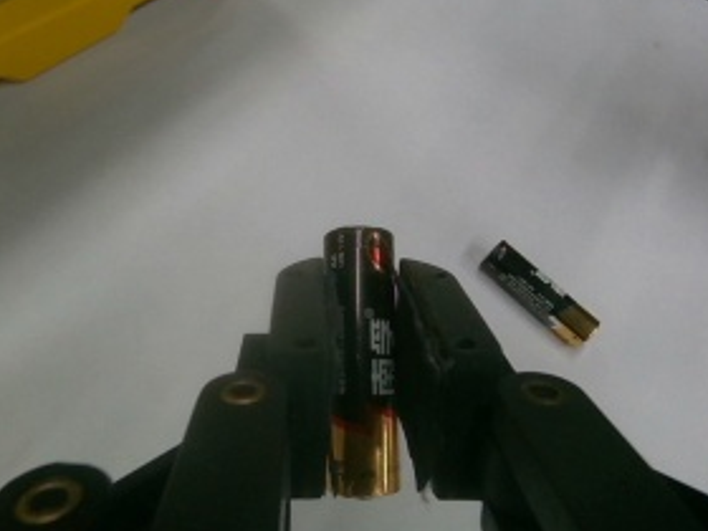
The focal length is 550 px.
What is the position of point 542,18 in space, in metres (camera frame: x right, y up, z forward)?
(0.109, 0.144, 0.331)

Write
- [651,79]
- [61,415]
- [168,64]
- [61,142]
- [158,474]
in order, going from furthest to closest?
[651,79], [168,64], [61,142], [61,415], [158,474]

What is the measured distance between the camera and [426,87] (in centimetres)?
27.5

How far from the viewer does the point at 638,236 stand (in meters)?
0.27

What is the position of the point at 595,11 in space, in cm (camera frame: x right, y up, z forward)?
(14.8, 15.6, 35.2)

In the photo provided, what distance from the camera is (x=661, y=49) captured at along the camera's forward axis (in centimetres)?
35.2

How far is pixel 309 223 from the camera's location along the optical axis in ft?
0.71

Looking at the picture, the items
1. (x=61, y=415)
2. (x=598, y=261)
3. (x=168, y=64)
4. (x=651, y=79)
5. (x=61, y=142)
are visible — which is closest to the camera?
(x=61, y=415)

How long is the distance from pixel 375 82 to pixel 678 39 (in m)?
0.23

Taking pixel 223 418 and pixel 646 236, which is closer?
pixel 223 418

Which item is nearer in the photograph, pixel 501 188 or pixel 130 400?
pixel 130 400

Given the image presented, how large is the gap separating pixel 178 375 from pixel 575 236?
18.4 cm

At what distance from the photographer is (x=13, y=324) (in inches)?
6.50

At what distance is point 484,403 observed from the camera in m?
0.07

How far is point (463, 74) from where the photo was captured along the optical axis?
0.940 ft

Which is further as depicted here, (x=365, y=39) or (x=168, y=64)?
(x=365, y=39)

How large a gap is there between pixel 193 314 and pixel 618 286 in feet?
0.60

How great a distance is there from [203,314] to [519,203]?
151mm

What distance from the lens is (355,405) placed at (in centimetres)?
8.8

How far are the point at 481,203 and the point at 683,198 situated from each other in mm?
119

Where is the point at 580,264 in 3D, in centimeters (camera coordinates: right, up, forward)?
(9.9, 0.0, 25.0)

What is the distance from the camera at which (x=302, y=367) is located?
0.233 feet

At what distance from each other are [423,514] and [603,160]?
7.90 inches
